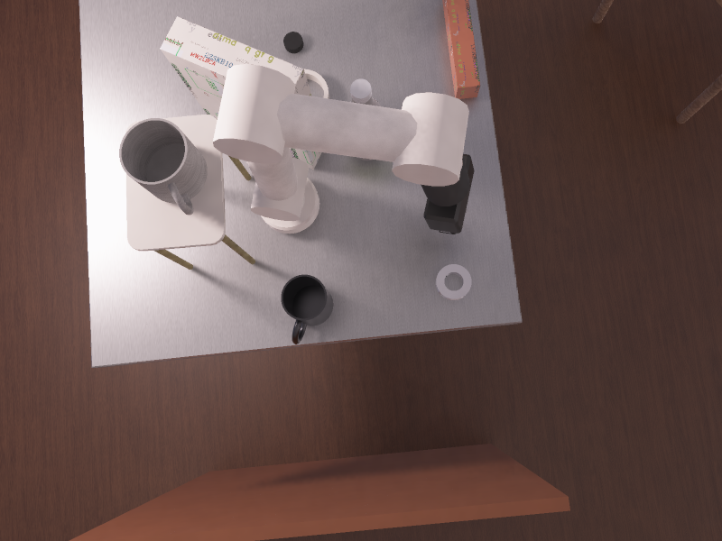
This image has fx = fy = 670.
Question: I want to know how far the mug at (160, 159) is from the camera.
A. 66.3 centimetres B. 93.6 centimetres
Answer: B

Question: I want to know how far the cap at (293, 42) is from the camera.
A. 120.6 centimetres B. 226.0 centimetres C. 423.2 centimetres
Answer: A

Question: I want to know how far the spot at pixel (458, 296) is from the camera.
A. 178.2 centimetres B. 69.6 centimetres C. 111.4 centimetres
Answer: C

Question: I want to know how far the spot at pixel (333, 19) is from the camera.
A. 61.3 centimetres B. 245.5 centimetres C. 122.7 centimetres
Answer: C

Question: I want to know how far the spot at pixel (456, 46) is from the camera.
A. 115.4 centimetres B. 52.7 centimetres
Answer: A

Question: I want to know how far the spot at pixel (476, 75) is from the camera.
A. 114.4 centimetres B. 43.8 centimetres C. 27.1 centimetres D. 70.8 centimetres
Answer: A

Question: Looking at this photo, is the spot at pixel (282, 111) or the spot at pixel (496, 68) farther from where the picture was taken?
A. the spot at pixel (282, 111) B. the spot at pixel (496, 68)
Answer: B

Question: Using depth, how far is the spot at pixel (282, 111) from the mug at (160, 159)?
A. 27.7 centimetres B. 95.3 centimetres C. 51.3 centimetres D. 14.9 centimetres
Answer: A

